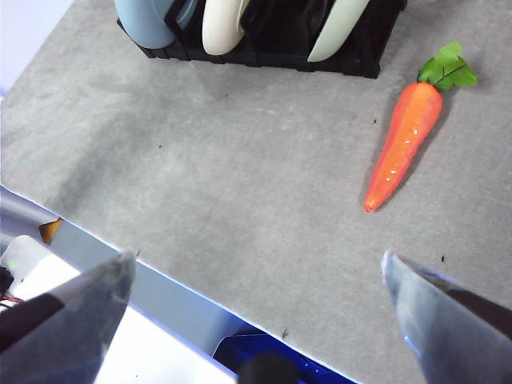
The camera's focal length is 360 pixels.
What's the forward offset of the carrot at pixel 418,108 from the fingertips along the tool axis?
9.7 inches.
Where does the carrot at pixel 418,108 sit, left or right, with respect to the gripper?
Right.
